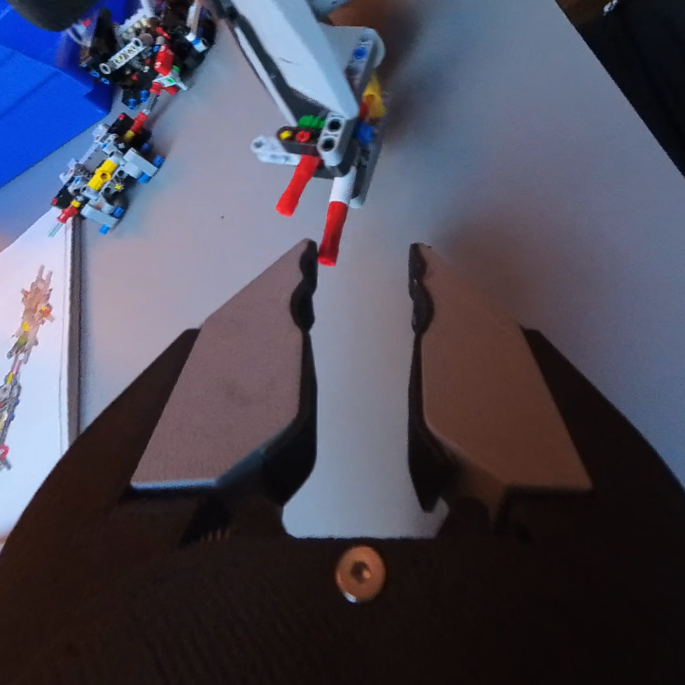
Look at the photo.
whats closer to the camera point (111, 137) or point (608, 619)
Point (608, 619)
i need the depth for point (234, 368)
8.6 centimetres
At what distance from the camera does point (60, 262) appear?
32.9 centimetres
